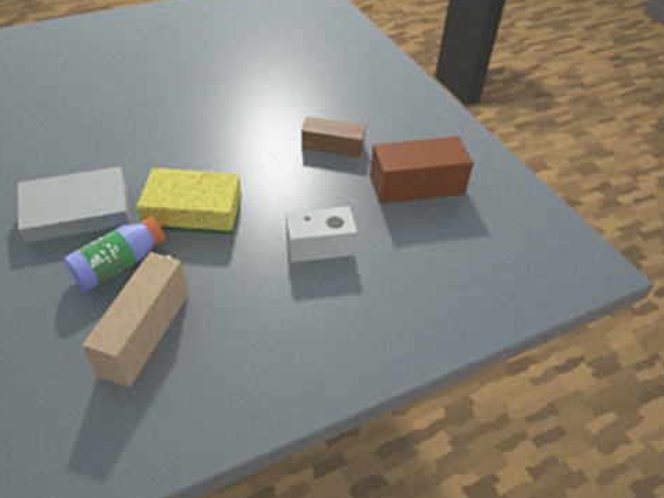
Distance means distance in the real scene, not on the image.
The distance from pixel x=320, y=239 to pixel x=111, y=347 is 248 mm.
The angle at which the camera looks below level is 48 degrees.
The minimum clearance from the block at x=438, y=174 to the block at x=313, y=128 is 41 mm.
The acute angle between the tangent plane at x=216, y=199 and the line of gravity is 90 degrees.
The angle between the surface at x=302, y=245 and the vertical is 1 degree.
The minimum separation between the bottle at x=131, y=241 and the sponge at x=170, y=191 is 8 mm.
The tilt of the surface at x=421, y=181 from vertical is 0 degrees.
